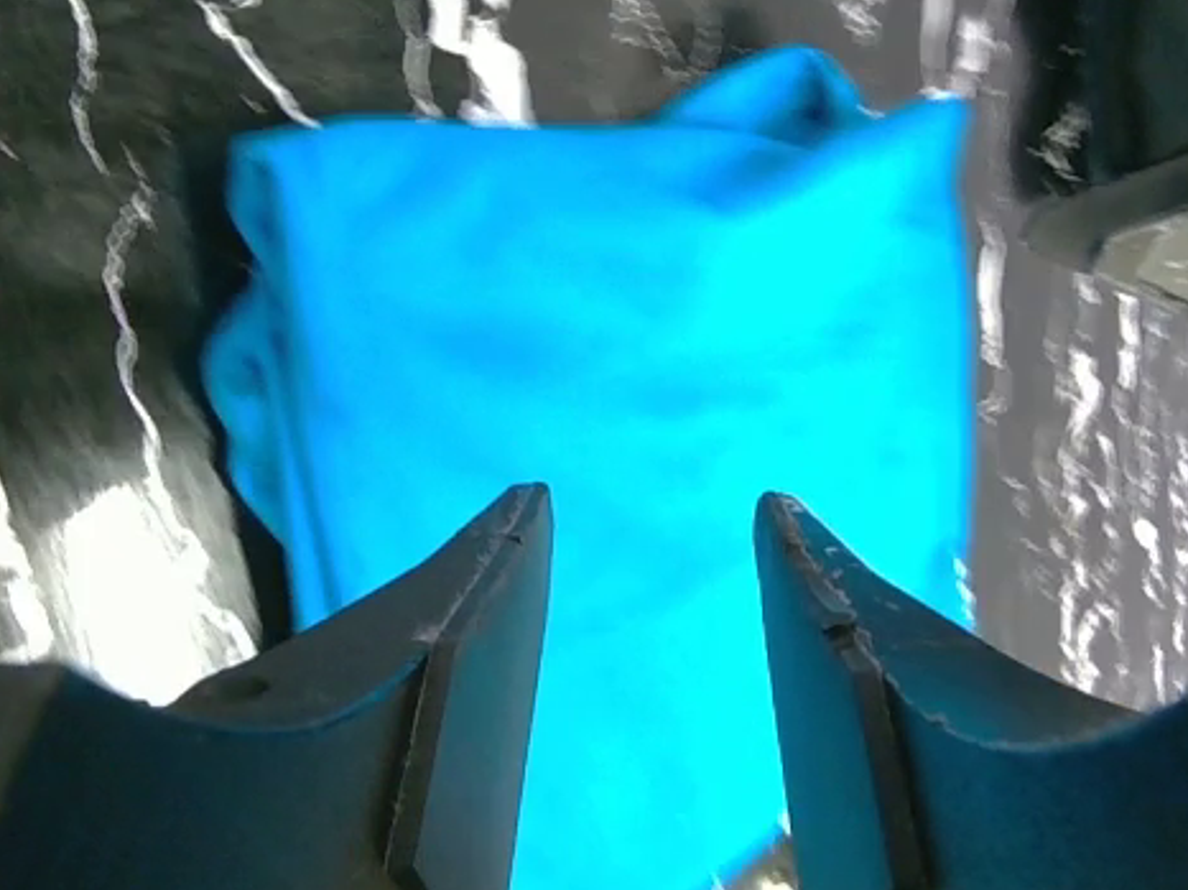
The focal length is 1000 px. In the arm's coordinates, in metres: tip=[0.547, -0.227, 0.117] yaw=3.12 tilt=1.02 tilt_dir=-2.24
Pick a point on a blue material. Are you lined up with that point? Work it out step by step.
Blue material: at (697, 309)
Spot straight below the gripper: (403, 447)
Offset right in the image ~ 0.089 m
Offset up in the image ~ 0.026 m
Image right, in the arm's axes = (cos(yaw), sin(yaw)) = (cos(3.12), sin(3.12)) = (-1.000, 0.022)
Image up, in the arm's axes = (-sin(yaw), cos(yaw)) = (-0.022, -1.000)
Move = offset right * image right + offset up * image up = 0.089 * (-1.000, 0.022) + 0.026 * (-0.022, -1.000) = (-0.090, -0.024) m
Target = tip + move = (0.547, -0.227) + (-0.090, -0.024) = (0.457, -0.251) m
Distance to move = sqrt((-0.090)**2 + (-0.024)**2) = 0.093 m
Lined up (within 0.02 m)? 0.093 >= 0.02, so no
